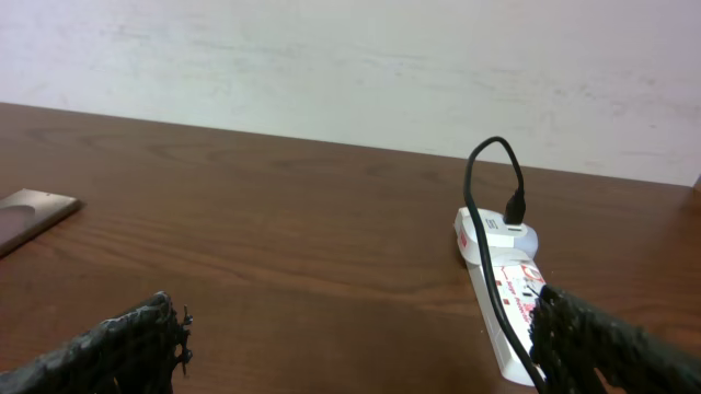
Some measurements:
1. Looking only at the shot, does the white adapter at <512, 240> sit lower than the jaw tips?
No.
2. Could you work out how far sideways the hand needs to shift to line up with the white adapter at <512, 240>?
153 millimetres to the right.
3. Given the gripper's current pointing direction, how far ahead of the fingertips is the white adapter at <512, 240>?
214 millimetres.
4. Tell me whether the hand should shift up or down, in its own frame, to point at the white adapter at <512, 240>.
Down.
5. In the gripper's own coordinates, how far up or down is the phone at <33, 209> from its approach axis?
99 millimetres down.
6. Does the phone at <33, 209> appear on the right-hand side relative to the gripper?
No.
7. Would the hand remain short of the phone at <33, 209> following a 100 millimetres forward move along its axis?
Yes.
